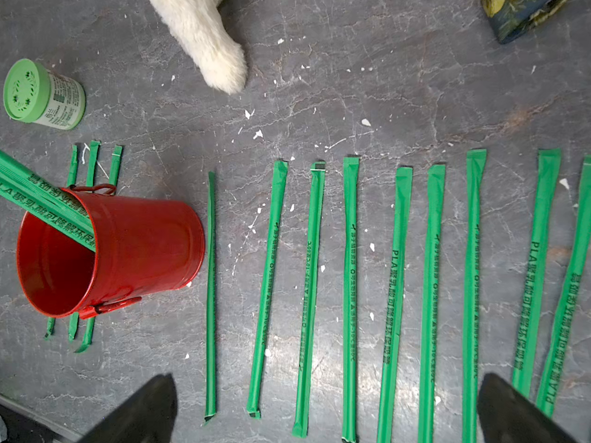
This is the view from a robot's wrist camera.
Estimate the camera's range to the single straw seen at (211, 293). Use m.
Depth: 0.339 meters.
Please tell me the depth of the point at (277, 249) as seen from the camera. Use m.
0.311 meters.
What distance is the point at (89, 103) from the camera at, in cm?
It's roughly 43.0 centimeters from the lens.
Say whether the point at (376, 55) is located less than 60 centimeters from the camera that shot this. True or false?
true
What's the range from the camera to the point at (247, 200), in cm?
Its depth is about 32.7 centimeters.
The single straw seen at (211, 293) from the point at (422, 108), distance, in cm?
My estimate is 26.4 centimeters.
